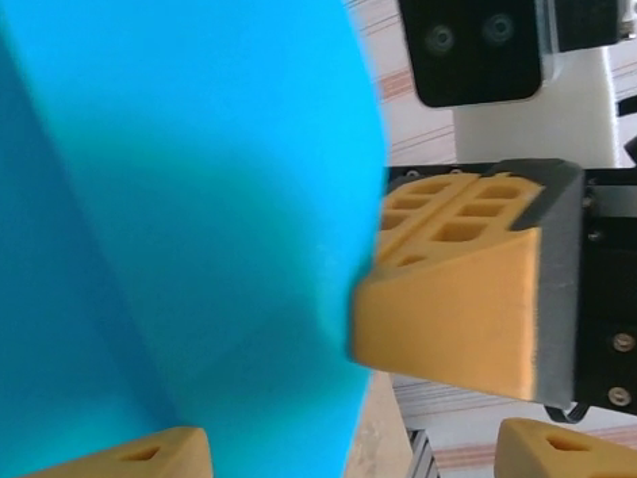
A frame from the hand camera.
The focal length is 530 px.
Say whether point <265, 393> is located less than 0.06 m from the camera that shot this. (yes/no)
Answer:
no
Between point <311, 328> and point <595, 31>, how much farther out is the latter?
Answer:
0.048 m
Give me the depth of point <549, 45>.
Answer:
0.145 m
Which sits closer to the camera, point <436, 378> or point <632, 27>, in this frame?
Answer:
point <436, 378>
What depth does the camera see point <214, 287> at?
Answer:
0.082 m
